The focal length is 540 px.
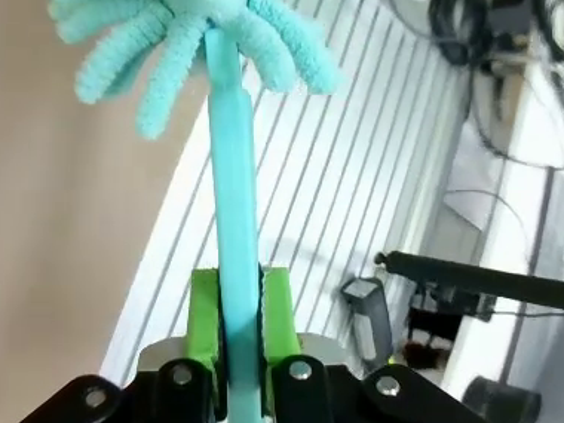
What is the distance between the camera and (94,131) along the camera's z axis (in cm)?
28.1

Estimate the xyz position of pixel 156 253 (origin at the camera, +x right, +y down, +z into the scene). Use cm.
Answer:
(-7.7, 2.6, 32.4)

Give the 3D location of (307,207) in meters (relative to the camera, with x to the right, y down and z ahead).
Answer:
(0.029, -0.005, 0.596)

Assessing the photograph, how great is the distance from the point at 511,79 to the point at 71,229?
0.705 m

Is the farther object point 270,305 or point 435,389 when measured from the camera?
point 270,305

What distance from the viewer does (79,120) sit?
0.900 ft

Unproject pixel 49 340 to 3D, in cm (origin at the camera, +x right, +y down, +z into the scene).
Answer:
(-12.9, 7.4, 27.8)

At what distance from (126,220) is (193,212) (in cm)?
5.1

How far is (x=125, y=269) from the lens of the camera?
1.001 ft

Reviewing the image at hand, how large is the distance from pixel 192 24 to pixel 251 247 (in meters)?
0.054

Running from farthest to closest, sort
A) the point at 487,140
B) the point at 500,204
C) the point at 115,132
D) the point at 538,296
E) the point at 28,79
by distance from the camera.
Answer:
the point at 487,140 > the point at 500,204 > the point at 538,296 > the point at 115,132 > the point at 28,79

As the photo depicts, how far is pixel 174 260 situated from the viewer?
13.18 inches

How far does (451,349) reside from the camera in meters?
0.698

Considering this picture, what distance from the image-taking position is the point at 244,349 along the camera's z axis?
132 millimetres

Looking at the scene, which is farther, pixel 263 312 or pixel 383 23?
pixel 383 23

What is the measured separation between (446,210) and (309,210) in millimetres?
267

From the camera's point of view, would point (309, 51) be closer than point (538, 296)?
Yes

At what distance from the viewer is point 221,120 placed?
0.119 metres

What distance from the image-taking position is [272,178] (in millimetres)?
557

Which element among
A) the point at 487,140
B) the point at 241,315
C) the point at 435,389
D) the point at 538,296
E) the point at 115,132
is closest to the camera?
the point at 435,389

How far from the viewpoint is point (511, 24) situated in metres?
0.772

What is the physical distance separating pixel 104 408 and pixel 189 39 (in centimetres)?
8.0

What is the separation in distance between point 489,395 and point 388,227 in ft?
0.926
